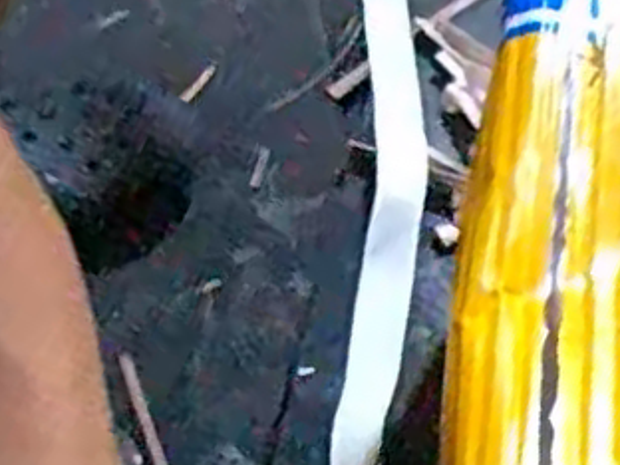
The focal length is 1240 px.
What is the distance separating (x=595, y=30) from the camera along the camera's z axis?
0.438 meters

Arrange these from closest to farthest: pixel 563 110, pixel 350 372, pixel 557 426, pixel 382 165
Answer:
pixel 557 426 < pixel 563 110 < pixel 350 372 < pixel 382 165

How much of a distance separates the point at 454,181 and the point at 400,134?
57 millimetres

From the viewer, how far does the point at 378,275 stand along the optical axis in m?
0.664

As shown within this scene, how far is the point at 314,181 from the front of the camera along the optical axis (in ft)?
2.315

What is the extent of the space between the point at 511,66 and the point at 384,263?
0.242 m

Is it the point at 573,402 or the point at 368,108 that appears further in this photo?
the point at 368,108

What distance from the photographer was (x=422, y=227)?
0.668 meters

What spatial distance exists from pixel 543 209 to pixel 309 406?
0.249 metres

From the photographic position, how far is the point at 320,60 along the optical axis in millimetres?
751

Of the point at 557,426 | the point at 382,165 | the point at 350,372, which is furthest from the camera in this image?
the point at 382,165

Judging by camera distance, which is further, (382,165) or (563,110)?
(382,165)

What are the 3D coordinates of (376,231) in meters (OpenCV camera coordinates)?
(0.037, 0.000, 0.679)

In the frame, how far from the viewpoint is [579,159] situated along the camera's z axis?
412 mm

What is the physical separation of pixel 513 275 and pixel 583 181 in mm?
45

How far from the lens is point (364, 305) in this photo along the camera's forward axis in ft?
2.138

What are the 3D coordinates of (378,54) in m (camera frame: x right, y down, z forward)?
(0.041, -0.105, 0.748)

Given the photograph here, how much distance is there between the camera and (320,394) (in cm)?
61.7

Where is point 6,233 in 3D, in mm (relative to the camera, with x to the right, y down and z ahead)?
(-90, 1, 377)

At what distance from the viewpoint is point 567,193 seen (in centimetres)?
40.3

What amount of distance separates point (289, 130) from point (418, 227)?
0.341ft

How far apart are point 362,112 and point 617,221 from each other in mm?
332
